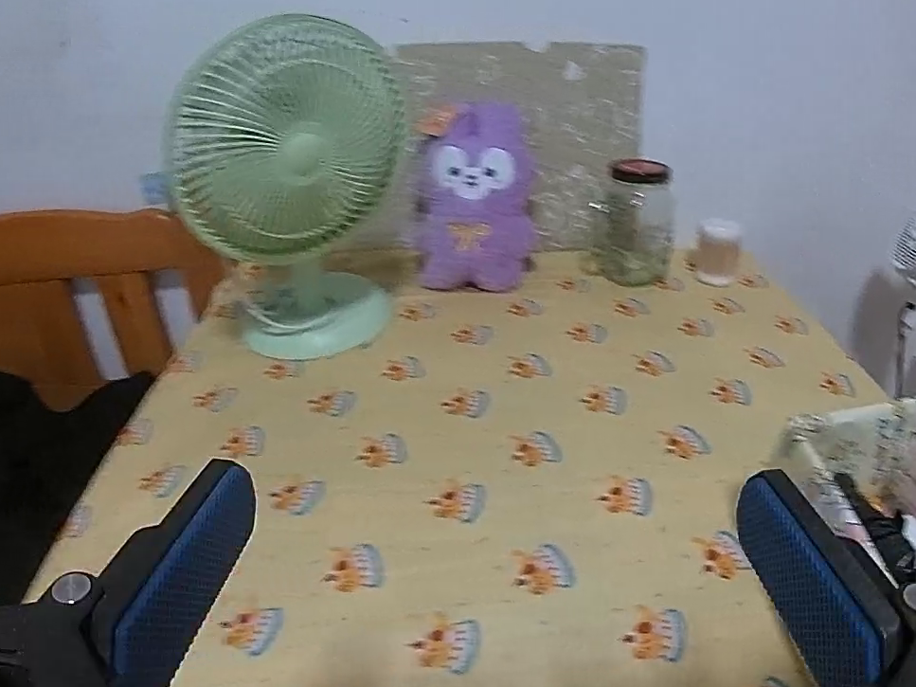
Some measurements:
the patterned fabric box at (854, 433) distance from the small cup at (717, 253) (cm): 41.0
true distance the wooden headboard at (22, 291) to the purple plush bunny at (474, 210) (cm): 74.9
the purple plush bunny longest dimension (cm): 22.8
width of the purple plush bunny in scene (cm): 12.7
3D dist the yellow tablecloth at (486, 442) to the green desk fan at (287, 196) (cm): 25.5
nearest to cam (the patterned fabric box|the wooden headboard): patterned fabric box
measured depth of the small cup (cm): 68.3
